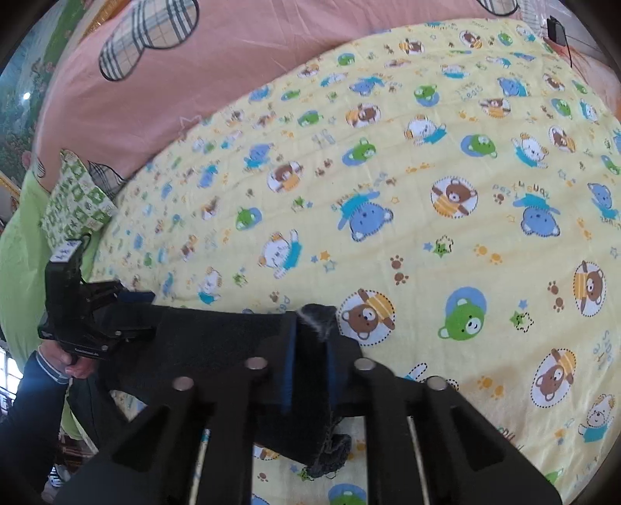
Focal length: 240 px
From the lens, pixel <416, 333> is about 4 inches away.
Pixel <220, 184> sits 9 inches from the camera.
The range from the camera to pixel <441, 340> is 4 inches.
